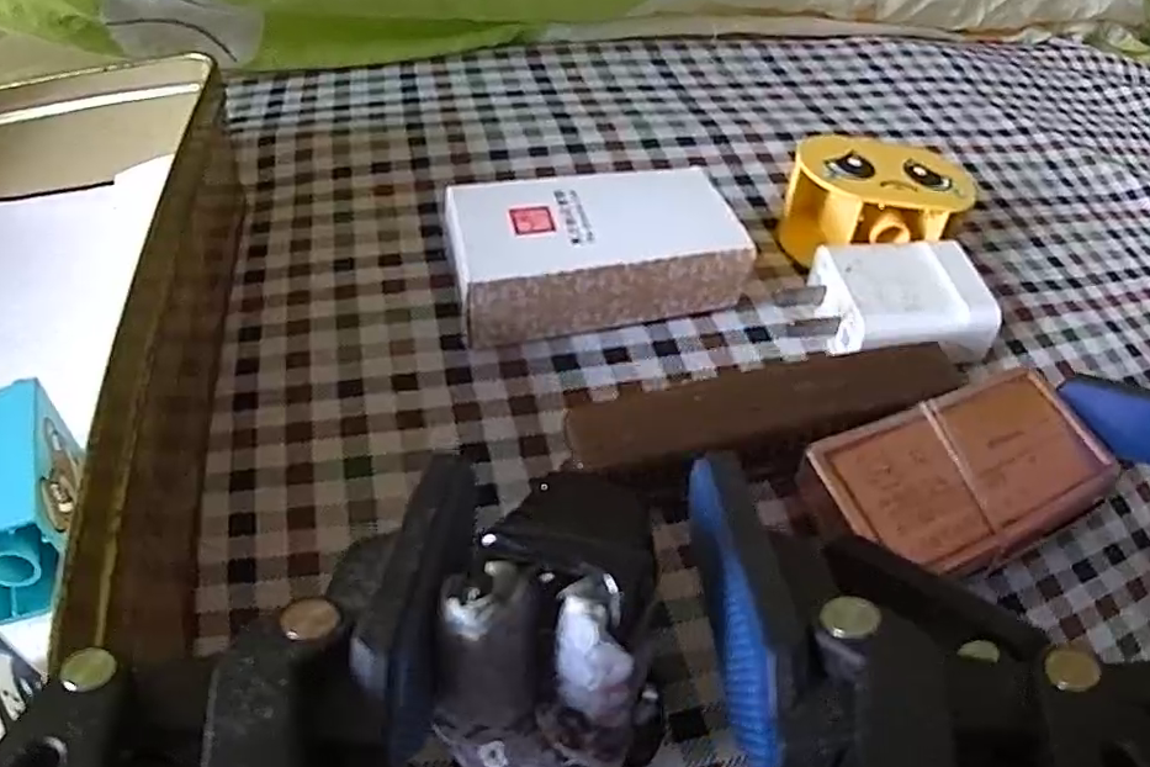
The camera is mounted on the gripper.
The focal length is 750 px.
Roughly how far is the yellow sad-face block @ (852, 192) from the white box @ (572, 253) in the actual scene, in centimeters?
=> 8.8 cm
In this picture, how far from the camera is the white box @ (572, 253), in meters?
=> 0.191 m
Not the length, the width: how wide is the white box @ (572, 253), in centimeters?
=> 4.4 cm
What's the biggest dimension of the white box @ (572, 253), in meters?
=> 0.079 m
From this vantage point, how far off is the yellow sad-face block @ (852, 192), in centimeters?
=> 21.3 cm
